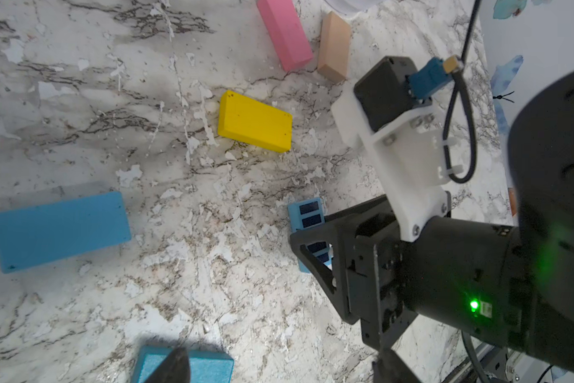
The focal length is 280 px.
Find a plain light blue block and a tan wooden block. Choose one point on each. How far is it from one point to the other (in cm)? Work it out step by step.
Plain light blue block: pixel (42, 233), depth ≈ 14.9 cm
Tan wooden block: pixel (336, 31), depth ≈ 29.4 cm
Difference across the image ≈ 25.8 cm
Depth difference = 29.4 - 14.9 = 14.5 cm
Total distance = √(difference across the image² + depth difference²) = √(25.8² + 14.5²) = 29.6 cm
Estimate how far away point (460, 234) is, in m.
0.14
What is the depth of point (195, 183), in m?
0.21
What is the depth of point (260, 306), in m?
0.23
